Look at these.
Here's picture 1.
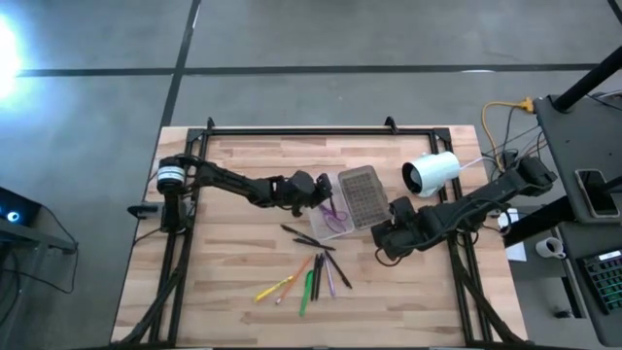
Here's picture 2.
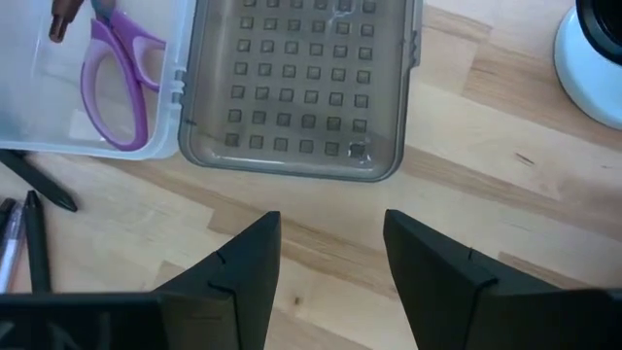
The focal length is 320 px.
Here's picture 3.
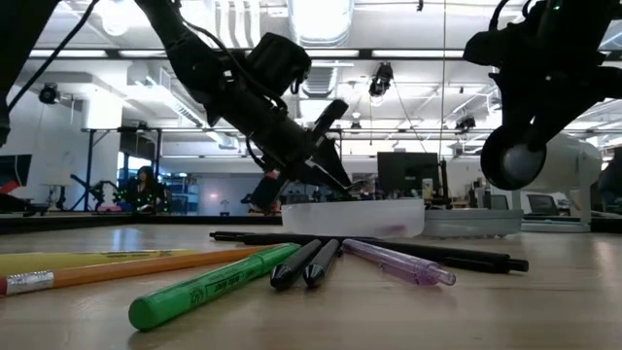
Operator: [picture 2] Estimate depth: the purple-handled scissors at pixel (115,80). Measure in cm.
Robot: 22.6cm, roughly.
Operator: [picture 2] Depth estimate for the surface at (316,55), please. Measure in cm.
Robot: It's 21.7cm away.
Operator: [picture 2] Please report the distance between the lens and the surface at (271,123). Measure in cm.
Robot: 21.4cm.
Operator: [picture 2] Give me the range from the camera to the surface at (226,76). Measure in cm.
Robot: The depth is 21.7cm.
